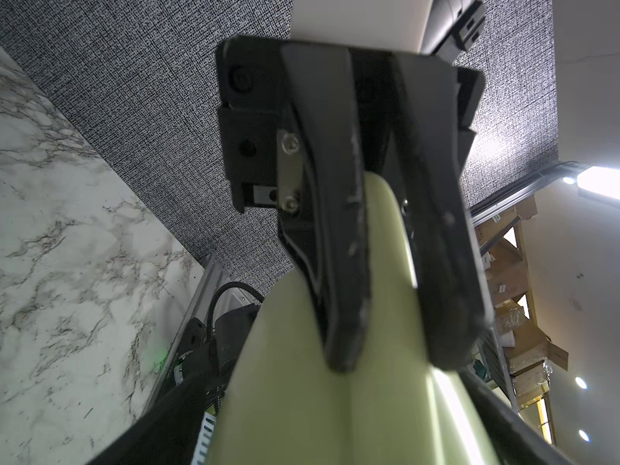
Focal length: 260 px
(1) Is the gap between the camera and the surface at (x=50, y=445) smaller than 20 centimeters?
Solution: No
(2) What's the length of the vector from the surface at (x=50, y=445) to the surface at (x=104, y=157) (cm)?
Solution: Approx. 49.5 centimeters
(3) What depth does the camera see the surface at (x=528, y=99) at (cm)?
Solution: Approx. 60.6 centimeters
